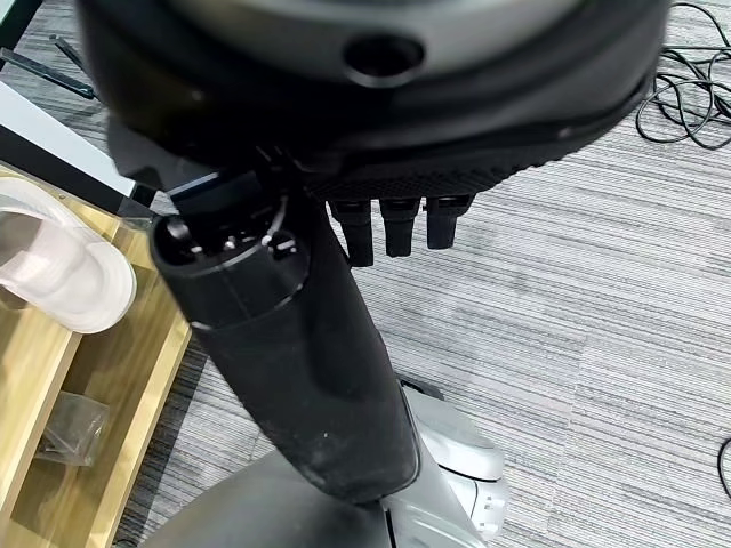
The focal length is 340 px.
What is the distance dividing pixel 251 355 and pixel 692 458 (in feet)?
2.424

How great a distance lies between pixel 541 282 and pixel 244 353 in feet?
2.040

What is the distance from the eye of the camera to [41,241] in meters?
0.348

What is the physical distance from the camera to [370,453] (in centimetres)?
10.4

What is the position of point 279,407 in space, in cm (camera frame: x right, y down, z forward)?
(-1.9, 2.7, 7.7)

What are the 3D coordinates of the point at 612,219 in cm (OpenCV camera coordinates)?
(42.9, -11.3, 60.1)

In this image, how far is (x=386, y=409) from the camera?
0.097 meters

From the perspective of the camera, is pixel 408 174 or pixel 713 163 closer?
pixel 408 174

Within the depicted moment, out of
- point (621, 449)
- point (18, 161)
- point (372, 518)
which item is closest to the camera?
point (372, 518)

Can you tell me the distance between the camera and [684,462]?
1.715 ft

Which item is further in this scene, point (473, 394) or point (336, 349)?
point (473, 394)

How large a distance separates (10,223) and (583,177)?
0.810 m

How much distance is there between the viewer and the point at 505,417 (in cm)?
56.1

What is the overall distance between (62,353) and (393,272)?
47.5 centimetres

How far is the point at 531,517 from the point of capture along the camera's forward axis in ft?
1.749

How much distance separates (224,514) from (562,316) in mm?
603

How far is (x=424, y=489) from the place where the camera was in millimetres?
135

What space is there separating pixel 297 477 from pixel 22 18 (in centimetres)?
134.2

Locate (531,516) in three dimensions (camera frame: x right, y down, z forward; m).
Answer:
(0.257, 0.359, 0.533)

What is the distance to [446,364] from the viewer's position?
0.589 metres

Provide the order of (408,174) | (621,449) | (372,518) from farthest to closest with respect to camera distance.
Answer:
(621,449), (372,518), (408,174)

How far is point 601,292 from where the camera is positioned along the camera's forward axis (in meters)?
0.580
